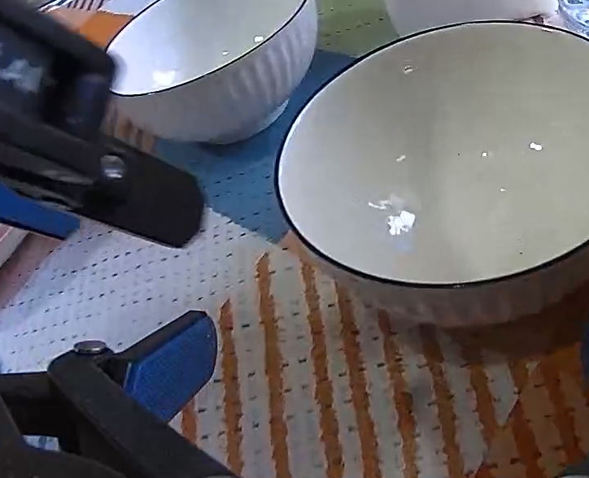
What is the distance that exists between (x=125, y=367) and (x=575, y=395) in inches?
5.24

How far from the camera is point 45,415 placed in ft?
0.285

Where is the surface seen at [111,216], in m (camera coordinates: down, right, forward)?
(-0.004, -0.037, 0.120)

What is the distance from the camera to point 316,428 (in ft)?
0.638

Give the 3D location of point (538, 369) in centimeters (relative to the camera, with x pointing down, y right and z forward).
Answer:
(4.2, 7.5, 17.6)

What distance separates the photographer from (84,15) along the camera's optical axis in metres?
0.541

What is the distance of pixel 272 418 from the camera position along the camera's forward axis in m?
0.203

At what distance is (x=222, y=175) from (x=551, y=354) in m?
0.181

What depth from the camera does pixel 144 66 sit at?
31.9 cm

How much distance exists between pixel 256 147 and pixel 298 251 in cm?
7.7

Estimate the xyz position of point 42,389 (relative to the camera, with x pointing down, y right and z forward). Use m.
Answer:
(0.024, -0.040, 0.088)

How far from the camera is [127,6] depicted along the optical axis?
0.512 meters

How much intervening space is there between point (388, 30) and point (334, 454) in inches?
9.55

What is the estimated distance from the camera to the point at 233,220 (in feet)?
0.900

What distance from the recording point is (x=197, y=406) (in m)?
0.217

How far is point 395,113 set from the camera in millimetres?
173

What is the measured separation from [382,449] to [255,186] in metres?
0.144
